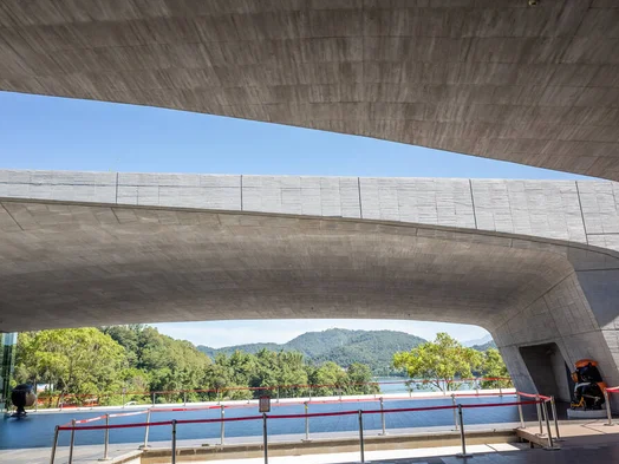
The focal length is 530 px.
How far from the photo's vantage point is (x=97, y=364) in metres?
41.4

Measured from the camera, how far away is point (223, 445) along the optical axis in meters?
11.0

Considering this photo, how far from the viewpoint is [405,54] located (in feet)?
17.9

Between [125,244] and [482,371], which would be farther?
[482,371]

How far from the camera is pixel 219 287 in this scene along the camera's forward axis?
21.5 metres

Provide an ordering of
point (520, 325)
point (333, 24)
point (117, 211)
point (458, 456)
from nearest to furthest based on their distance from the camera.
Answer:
point (333, 24), point (458, 456), point (117, 211), point (520, 325)

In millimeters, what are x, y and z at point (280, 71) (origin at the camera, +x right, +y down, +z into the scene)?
(-318, -1764, 5763)

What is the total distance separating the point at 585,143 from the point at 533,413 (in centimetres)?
1290

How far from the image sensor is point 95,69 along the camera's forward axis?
222 inches

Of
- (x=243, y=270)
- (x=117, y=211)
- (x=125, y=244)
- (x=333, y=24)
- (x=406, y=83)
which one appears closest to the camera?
(x=333, y=24)

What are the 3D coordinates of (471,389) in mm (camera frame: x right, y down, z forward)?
(11230, 10866, 36416)

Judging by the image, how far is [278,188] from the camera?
1263 cm

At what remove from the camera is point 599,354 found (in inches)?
607

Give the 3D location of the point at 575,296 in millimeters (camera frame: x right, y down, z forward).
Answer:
(7886, 1924, 15619)

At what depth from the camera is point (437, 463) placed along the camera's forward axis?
8.61 metres

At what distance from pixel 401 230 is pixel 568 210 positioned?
15.1 feet

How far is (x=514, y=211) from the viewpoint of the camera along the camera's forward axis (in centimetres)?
1350

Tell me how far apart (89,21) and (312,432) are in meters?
11.6

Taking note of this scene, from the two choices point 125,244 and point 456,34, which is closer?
point 456,34

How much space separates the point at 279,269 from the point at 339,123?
1260 cm

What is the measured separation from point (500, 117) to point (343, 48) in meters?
2.48

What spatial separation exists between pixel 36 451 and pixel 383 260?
1125 centimetres

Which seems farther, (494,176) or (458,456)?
(494,176)
